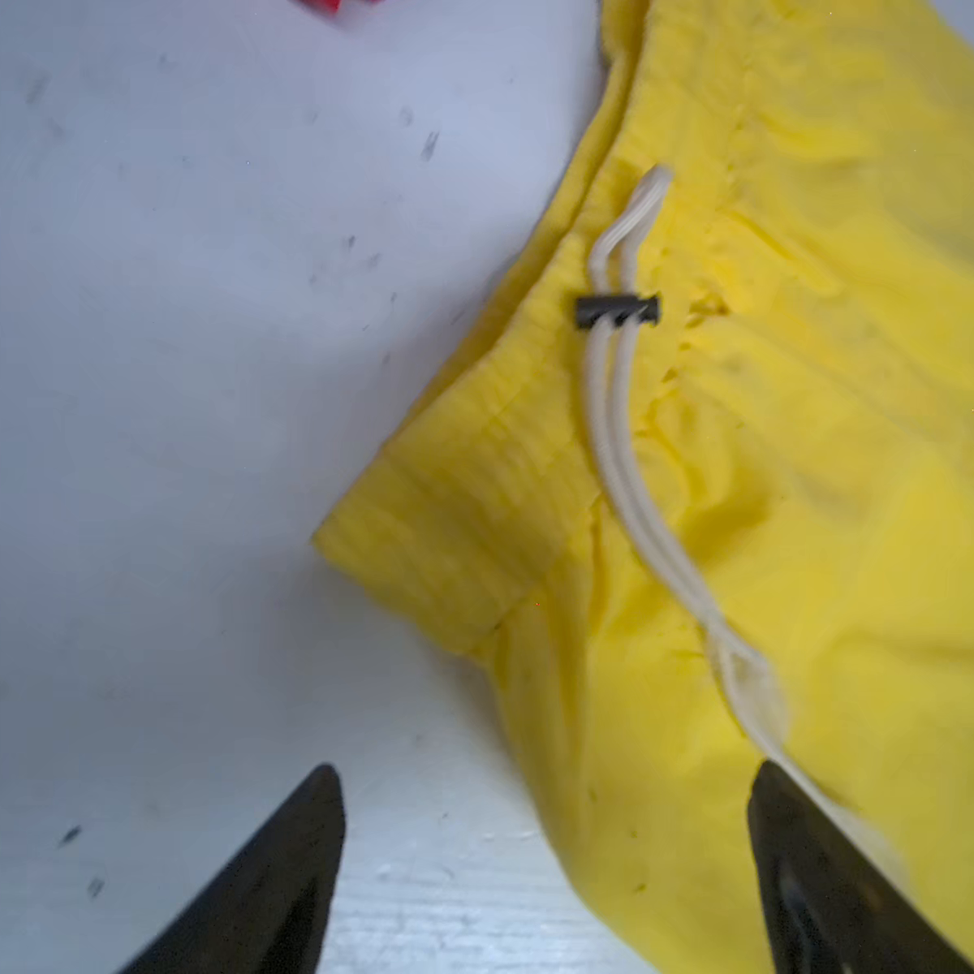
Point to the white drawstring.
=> (618, 439)
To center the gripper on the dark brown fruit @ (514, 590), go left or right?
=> dark brown fruit not found
